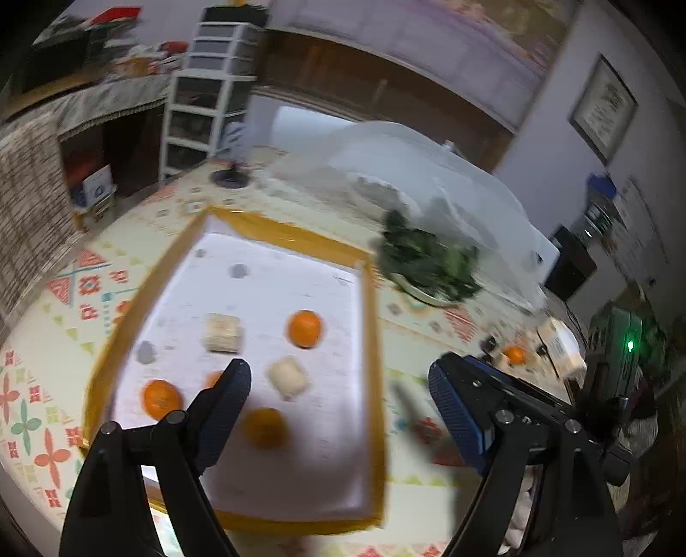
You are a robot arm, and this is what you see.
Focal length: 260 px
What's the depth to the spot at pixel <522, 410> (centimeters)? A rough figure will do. 11 centimeters
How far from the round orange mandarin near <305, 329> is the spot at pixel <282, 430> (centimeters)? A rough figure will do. 10 centimeters
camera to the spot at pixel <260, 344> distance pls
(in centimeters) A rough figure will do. 24 centimeters
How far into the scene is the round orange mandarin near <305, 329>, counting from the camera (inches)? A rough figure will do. 10 inches
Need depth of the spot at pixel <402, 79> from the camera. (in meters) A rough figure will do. 1.08 meters
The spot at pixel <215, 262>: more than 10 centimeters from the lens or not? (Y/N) Y
